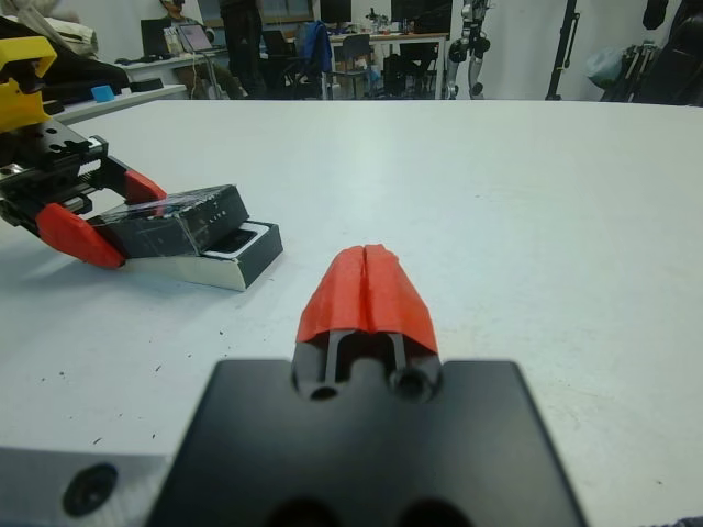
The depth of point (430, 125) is 47.0 centimeters.
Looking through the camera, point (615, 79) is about 175.9 centimeters away.
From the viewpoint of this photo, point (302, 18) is 296.8 centimeters away.
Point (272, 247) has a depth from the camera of 22.2 centimeters.
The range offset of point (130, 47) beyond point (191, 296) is 183.1 centimeters.
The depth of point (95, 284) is 21.0 centimeters.
